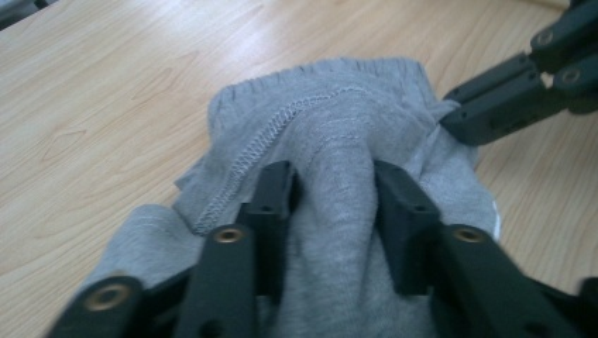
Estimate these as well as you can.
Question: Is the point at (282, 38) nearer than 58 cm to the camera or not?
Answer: yes

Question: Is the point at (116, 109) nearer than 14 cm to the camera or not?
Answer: no

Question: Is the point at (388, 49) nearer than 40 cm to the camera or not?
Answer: yes

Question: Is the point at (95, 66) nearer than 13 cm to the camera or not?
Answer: no

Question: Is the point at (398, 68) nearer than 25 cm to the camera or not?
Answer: yes

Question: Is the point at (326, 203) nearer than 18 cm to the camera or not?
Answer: yes

